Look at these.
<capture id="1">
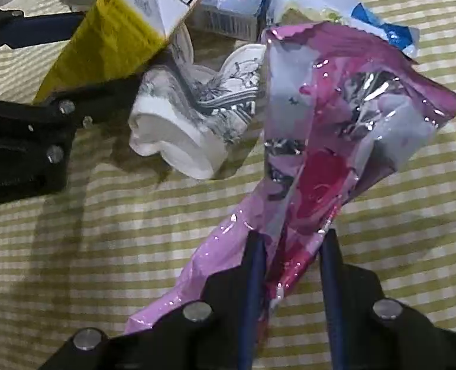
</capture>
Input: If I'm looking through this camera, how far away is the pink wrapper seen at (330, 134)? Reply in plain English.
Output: The distance between the lens and the pink wrapper seen at (330, 134) is 10.5 cm.
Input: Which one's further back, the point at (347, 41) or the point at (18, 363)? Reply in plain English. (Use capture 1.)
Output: Depth comparison of the point at (347, 41) and the point at (18, 363): the farther is the point at (18, 363).
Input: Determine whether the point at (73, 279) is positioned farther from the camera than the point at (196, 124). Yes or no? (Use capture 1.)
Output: Yes
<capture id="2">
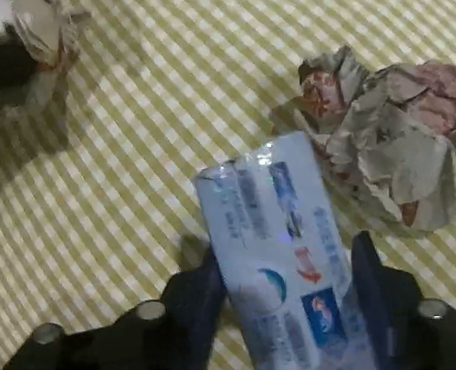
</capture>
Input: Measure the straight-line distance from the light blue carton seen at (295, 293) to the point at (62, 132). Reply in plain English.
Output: The light blue carton seen at (295, 293) and the point at (62, 132) are 14.5 cm apart.
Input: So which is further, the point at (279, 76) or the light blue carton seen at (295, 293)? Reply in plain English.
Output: Ranking the point at (279, 76) and the light blue carton seen at (295, 293) by depth, the farther comes out as the point at (279, 76).
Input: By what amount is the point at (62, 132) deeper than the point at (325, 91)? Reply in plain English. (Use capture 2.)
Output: Along the optical axis, the point at (62, 132) lies beyond the point at (325, 91) by 5.3 cm.
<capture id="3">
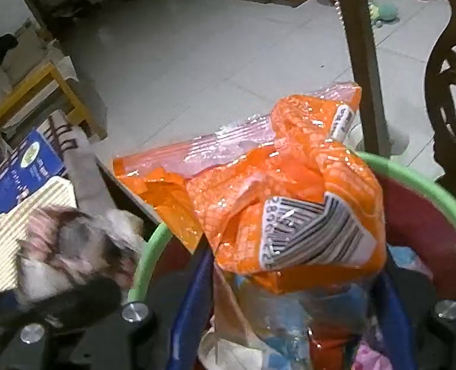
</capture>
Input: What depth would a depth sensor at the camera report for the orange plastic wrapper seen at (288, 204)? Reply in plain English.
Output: The distance from the camera to the orange plastic wrapper seen at (288, 204) is 8.8 cm.
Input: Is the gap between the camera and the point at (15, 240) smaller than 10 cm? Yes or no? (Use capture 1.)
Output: No
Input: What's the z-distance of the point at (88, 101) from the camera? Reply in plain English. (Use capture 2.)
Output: The camera sees the point at (88, 101) at a depth of 18.1 cm.
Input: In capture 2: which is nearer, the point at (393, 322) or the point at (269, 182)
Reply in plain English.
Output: Comparing how far the point at (393, 322) and the point at (269, 182) are from the camera, the nearer is the point at (393, 322).
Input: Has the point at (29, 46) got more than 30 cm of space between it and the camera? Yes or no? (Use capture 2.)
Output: No
